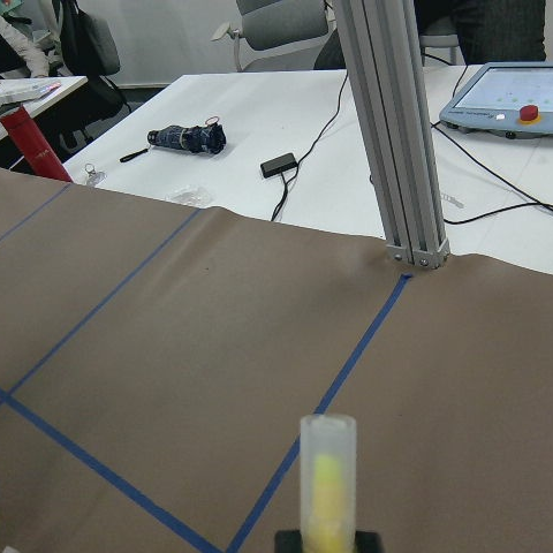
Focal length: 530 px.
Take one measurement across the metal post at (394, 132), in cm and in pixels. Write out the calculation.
Real span ≈ 6.4 cm
Opposite edges: (363, 137), (429, 128)
Apparent span = √((429 - 363)² + (137 - 128)²) = 67 px
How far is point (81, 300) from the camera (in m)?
0.79
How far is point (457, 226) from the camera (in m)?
0.81
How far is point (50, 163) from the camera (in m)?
1.29
